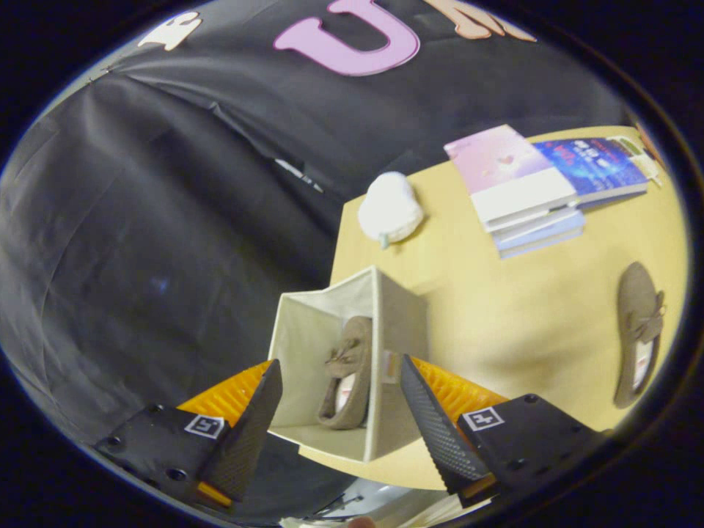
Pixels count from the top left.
Next, the distance between the point at 299,271 and the pale yellow wooden table at 528,330. Use cm. Answer in JSON.

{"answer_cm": 62.9}

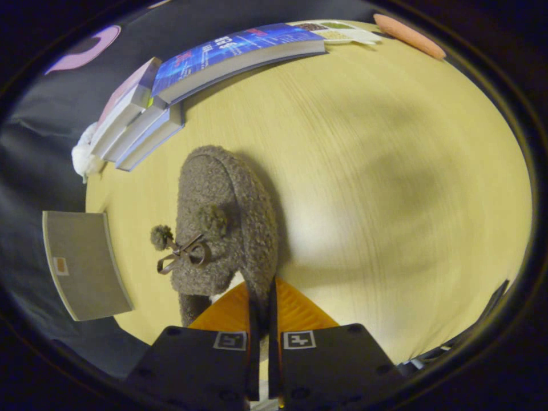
Next, the distance between the light wooden table at 380,189 and the point at 305,220. Use cm. Answer in JSON.

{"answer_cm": 7.7}

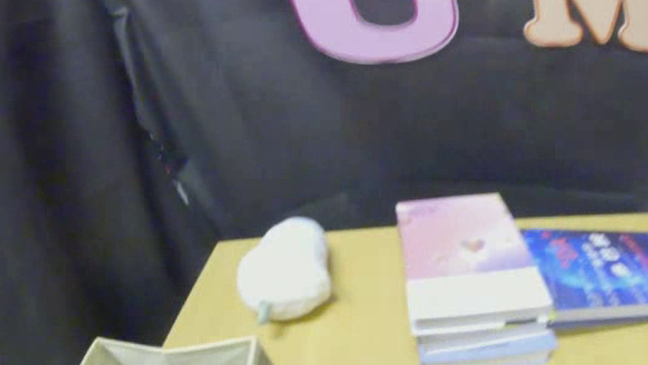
Next, the distance between the point at 301,7 and the blue-cover book at 607,276. Use cm. Answer in JSON.

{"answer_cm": 67.5}

